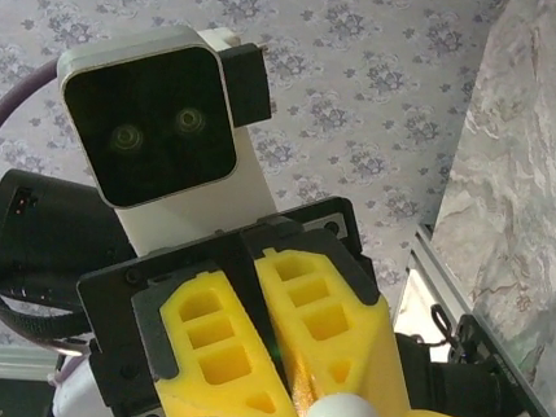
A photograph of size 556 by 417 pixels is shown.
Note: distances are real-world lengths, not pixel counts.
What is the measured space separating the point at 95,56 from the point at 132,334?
82 mm

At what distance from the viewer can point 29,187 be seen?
0.225 metres

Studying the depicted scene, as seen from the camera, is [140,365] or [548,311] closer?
[140,365]

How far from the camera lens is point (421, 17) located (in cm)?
63.3

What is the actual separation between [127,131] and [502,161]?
0.466 metres

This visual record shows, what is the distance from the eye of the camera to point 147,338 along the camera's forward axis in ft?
0.404

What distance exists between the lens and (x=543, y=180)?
0.441 metres

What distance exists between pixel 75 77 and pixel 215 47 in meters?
0.039

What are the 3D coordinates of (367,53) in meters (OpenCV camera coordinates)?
(0.113, -0.195, 0.647)

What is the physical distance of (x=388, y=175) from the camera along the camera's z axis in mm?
710

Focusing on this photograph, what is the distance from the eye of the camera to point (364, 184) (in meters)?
0.714

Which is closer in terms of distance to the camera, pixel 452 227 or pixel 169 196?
pixel 169 196

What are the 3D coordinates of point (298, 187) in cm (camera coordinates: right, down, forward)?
(3.0, -2.9, 71.2)

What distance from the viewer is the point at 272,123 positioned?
0.677 m

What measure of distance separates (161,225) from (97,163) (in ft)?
0.099

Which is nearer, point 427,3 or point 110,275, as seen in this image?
point 110,275

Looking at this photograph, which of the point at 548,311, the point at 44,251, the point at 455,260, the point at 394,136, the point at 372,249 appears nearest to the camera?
the point at 44,251

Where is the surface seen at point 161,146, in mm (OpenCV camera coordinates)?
(-33, -18, 150)

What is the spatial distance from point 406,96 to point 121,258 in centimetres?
53.1

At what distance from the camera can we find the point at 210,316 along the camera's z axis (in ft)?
0.417

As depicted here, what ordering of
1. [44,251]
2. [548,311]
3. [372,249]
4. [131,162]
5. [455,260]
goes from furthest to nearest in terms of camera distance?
[372,249]
[455,260]
[548,311]
[44,251]
[131,162]

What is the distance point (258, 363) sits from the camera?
11.1 cm

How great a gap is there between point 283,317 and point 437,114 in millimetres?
614
